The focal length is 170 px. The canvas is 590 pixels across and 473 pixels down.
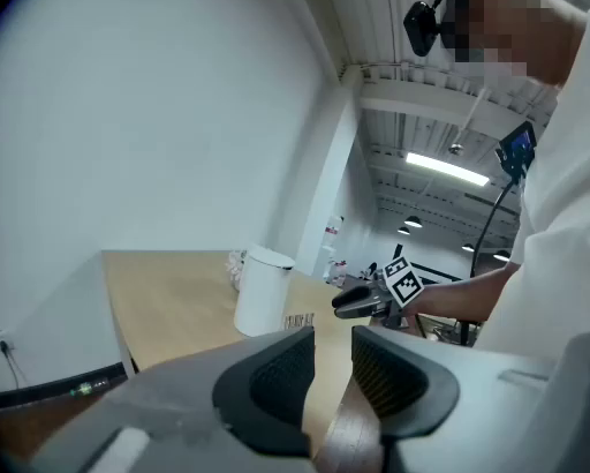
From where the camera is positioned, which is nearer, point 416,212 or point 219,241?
point 219,241

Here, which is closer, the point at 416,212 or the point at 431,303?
the point at 431,303

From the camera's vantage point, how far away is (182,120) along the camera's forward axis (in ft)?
2.191

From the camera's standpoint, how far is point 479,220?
2.703 m

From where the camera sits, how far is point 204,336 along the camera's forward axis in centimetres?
39.9

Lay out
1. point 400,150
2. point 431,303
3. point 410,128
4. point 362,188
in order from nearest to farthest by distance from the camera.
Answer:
point 431,303
point 410,128
point 400,150
point 362,188

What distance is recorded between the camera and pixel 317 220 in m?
1.586

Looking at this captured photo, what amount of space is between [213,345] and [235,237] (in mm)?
863

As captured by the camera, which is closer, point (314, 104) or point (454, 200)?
point (314, 104)

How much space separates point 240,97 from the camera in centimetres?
82.1

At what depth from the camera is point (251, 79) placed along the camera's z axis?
0.808m

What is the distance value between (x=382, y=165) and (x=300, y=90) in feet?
8.416

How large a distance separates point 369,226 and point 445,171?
2.501m

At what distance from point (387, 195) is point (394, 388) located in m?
4.473

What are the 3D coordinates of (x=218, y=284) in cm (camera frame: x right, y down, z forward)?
(-31.7, 19.4, 69.1)

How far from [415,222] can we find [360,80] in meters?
3.163

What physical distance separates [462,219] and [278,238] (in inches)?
168.08

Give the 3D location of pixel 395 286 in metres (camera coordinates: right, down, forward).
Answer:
(0.203, 0.105, 0.310)

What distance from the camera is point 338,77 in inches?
48.40

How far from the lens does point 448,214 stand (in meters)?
3.097

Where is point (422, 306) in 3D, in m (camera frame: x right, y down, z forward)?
(0.283, 0.163, 0.315)

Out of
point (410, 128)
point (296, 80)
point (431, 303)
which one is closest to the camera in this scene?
point (431, 303)

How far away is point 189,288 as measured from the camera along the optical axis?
58.6 cm
